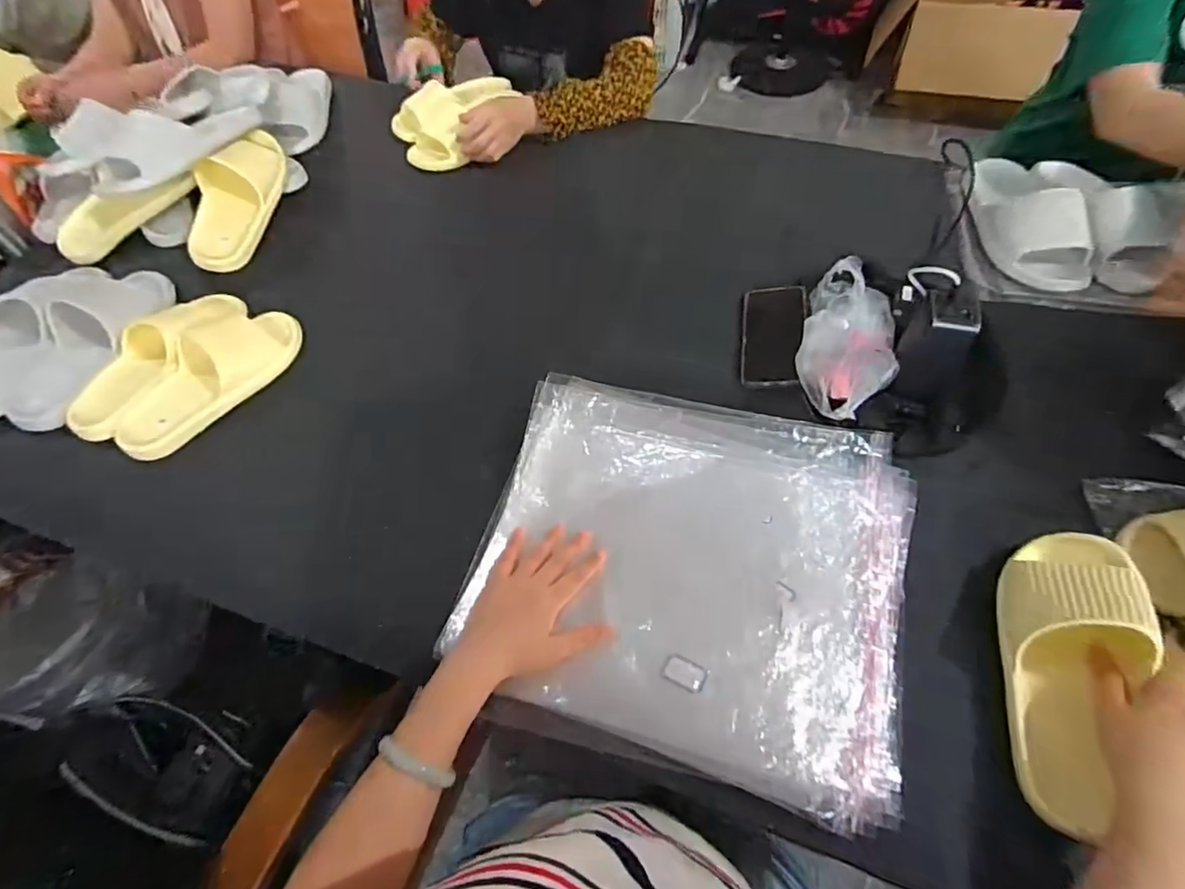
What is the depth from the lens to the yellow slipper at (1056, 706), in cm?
47.2
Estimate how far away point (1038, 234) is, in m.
0.724
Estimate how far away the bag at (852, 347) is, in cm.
64.8
